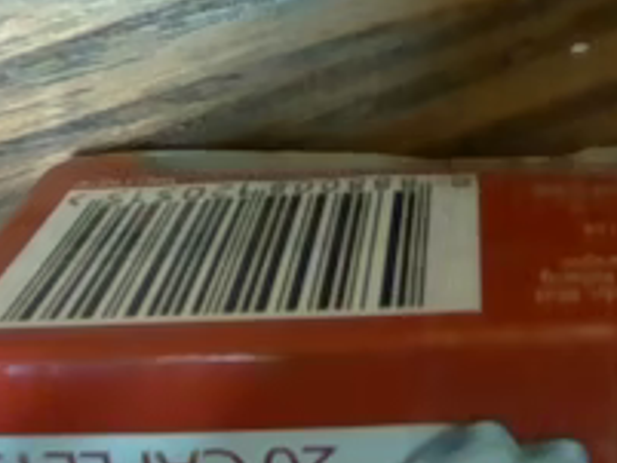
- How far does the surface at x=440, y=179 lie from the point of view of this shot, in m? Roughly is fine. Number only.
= 0.08
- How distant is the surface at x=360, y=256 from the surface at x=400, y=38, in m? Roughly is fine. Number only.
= 0.02
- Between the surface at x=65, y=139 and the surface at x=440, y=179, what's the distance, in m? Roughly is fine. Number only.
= 0.03
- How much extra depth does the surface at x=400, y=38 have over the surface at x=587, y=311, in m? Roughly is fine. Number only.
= 0.02
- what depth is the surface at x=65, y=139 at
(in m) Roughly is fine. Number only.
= 0.09
